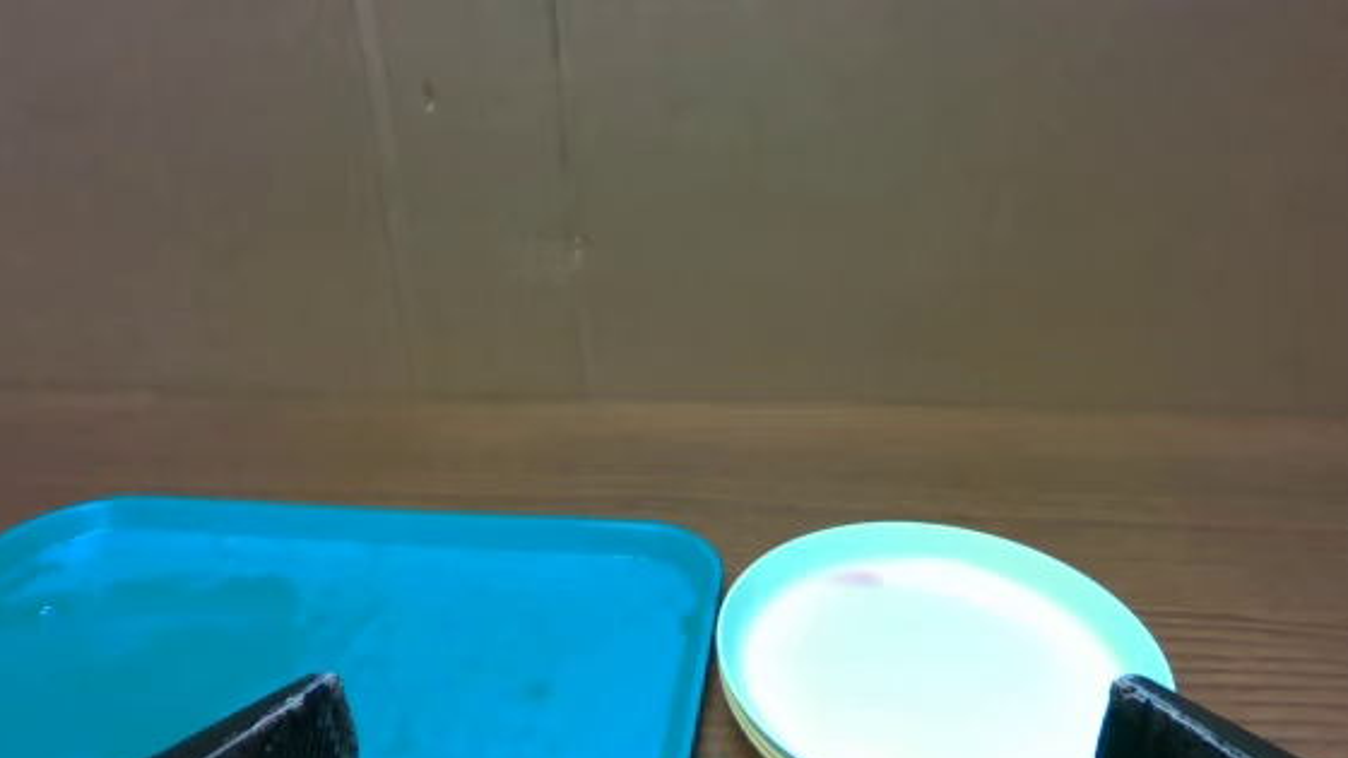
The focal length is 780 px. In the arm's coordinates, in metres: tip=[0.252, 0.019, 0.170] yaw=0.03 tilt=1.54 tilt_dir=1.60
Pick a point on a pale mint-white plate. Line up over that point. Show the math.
Pale mint-white plate: at (925, 648)
Spot straight below the gripper: below the picture
Offset right in the picture ≈ 0.090 m
Offset up in the picture ≈ 0.211 m
Picture right, in the arm's axes = (cos(yaw), sin(yaw)) = (cos(0.03), sin(0.03)) = (1.000, 0.030)
Picture up, in the arm's axes = (-sin(yaw), cos(yaw)) = (-0.030, 1.000)
Move = offset right × picture right + offset up × picture up = 0.090 × (1.000, 0.030) + 0.211 × (-0.030, 1.000) = (0.084, 0.214) m
Target = tip + move = (0.252, 0.019) + (0.084, 0.214) = (0.336, 0.233) m
Length of the move = √(0.084² + 0.214²) = 0.230 m
Lined up before the move (within 0.02 m)? 0.230 ≥ 0.02, so no
